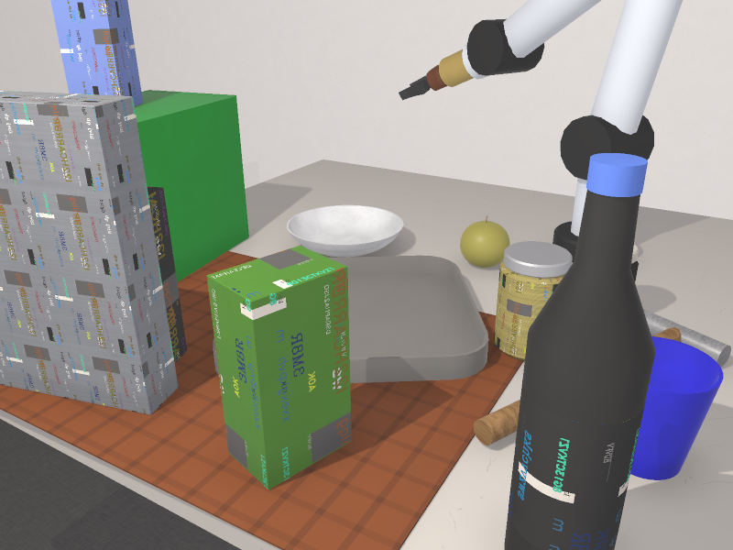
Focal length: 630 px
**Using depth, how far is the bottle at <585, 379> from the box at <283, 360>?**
0.234 metres.

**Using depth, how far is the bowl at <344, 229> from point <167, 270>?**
0.453 metres.

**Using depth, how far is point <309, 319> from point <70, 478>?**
1.598 metres.

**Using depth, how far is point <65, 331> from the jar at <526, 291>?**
0.470 metres.

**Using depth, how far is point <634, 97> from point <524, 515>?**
0.646 metres.

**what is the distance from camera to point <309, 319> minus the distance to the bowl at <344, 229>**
-0.586 metres.

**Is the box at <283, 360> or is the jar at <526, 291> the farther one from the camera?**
The jar.

